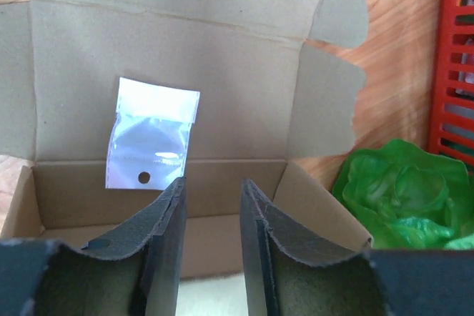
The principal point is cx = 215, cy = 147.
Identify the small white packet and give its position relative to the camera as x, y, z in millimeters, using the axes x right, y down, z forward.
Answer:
(-38, -24, 196)
